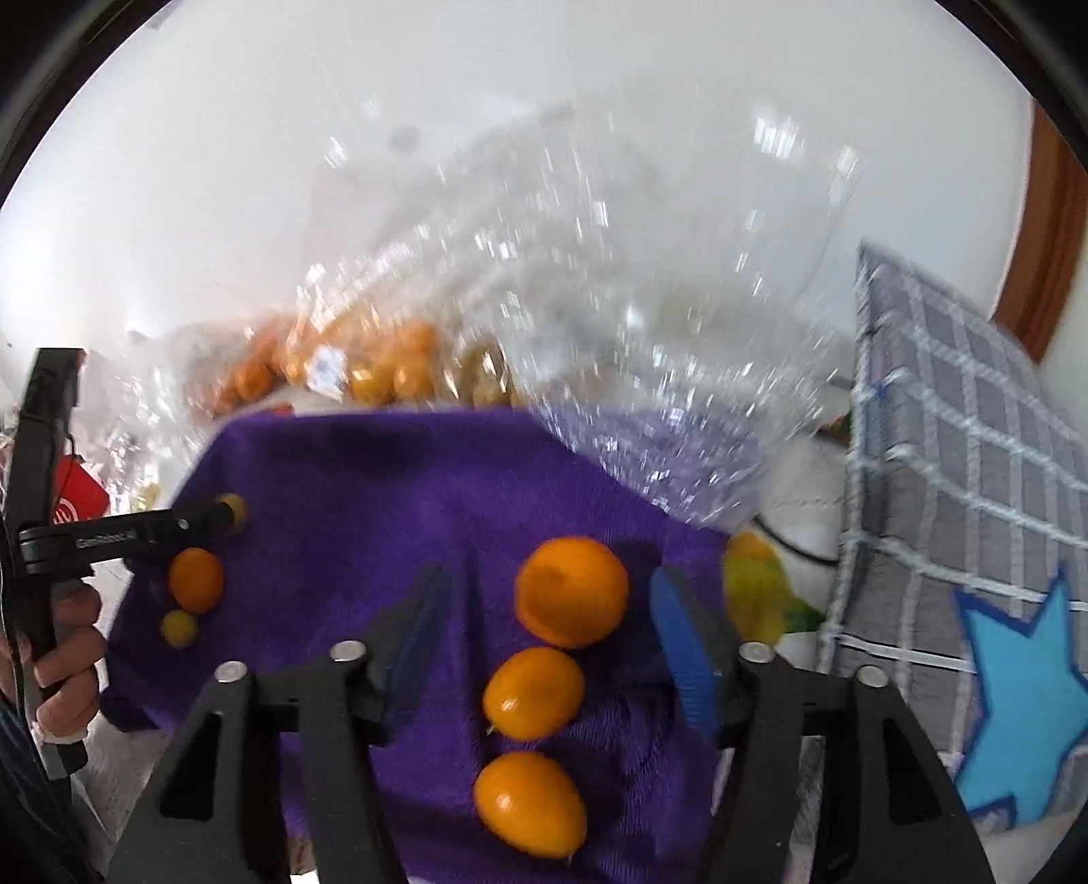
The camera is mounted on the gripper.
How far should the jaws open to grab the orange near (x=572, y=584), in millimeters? 41
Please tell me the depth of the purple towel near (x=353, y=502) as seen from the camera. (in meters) 0.222
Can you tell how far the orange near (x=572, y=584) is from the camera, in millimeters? 141
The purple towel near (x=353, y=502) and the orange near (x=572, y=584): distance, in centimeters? 14.7
